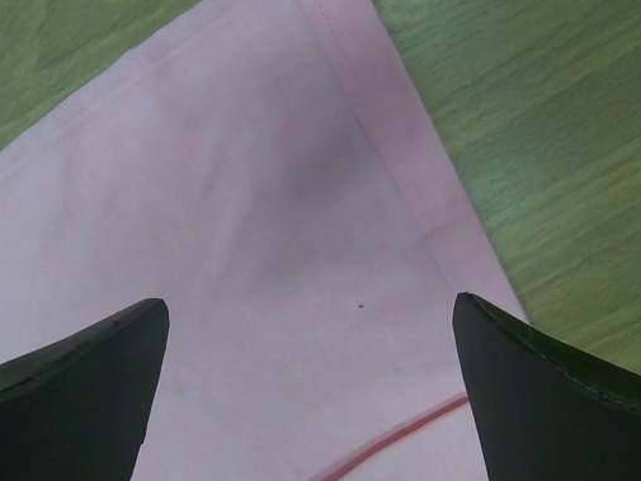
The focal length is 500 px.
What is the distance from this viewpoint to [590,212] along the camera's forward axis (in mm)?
199

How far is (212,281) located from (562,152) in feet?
0.494

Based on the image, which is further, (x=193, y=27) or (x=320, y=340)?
(x=320, y=340)

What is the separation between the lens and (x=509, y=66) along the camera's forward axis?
0.182m

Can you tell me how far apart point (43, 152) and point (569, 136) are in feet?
0.673

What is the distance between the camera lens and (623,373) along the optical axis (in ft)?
0.281

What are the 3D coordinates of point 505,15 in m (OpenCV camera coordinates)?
(0.066, -0.080, 0.176)

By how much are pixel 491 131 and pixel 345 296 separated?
0.089 meters

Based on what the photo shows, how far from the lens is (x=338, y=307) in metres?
0.217

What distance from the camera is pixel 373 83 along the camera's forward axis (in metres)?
0.186

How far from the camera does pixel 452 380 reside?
8.96 inches

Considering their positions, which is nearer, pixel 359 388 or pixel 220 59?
pixel 220 59

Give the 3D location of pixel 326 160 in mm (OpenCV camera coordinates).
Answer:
(2, -31, 196)

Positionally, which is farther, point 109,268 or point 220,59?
point 109,268

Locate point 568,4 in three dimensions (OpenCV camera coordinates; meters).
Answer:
(0.087, -0.083, 0.174)

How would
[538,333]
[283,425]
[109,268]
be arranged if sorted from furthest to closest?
[283,425] → [109,268] → [538,333]

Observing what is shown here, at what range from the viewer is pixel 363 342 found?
0.730ft

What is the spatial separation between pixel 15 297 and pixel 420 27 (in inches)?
8.01

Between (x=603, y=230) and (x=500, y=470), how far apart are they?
12.9 centimetres

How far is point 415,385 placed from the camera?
0.229 meters

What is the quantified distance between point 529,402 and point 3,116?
0.682ft

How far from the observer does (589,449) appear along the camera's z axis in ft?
0.239

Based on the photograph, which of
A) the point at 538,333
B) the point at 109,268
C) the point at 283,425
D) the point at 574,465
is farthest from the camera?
the point at 283,425
